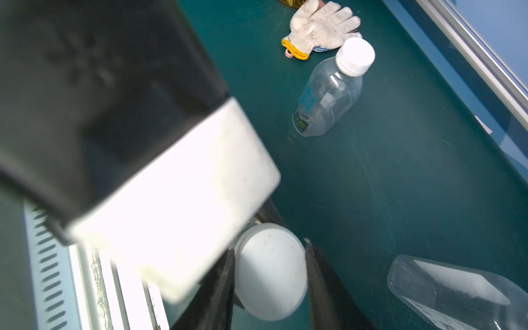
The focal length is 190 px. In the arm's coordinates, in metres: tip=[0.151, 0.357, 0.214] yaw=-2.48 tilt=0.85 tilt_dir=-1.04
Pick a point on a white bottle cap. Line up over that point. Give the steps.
White bottle cap: at (268, 268)
Going straight down, the gripper lands at: (265, 260)
Gap right in the image ≈ 0.002 m
Gap up in the image ≈ -0.003 m
Image right, in the arm's axes = (cos(yaw), sin(yaw)) = (cos(-2.48), sin(-2.48)) = (-0.789, -0.614)
Image up, in the arm's axes = (-sin(yaw), cos(yaw)) = (0.614, -0.789)
Move = gap right × image right + gap up × image up = 0.002 × (-0.789, -0.614) + (-0.003) × (0.614, -0.789) = (-0.003, 0.001) m
New position = tip + move = (0.151, 0.357) + (-0.003, 0.001) = (0.148, 0.358) m
Distance to move = √((-0.003)² + 0.001²) = 0.003 m
Lined up already (within 0.02 m)? 0.003 < 0.02, so yes
